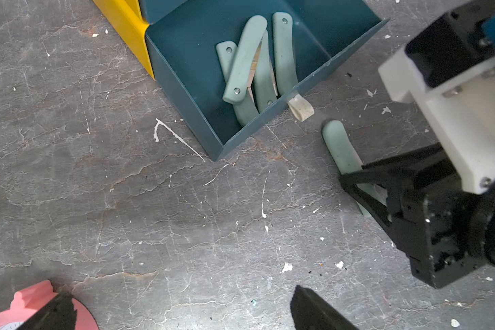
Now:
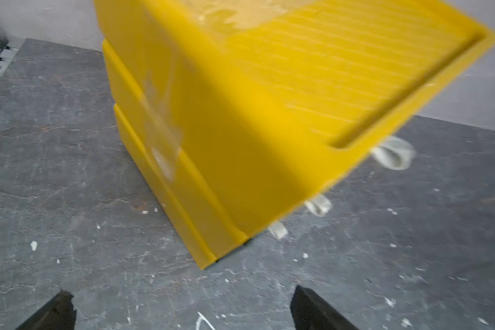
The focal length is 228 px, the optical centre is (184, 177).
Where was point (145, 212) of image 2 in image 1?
[95, 35]
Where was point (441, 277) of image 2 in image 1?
hidden
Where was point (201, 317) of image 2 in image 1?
[158, 123]
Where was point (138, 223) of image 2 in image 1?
[89, 46]
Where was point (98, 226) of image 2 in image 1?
[48, 54]
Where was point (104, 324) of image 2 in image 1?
[65, 135]
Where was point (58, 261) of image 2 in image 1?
[14, 88]
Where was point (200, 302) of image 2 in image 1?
[157, 110]
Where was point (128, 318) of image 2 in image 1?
[88, 129]
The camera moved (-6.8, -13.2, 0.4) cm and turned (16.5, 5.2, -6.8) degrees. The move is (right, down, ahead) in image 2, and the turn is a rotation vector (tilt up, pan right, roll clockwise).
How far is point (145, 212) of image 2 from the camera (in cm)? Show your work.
Same point in image 1: (95, 35)
Lens distortion: small, but non-square pixels can throw off triangulation
Depth by eye ≈ 29.4 cm
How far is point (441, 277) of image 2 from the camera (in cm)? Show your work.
Same point in image 1: hidden, so can't triangulate
Depth by eye ≈ 30.4 cm
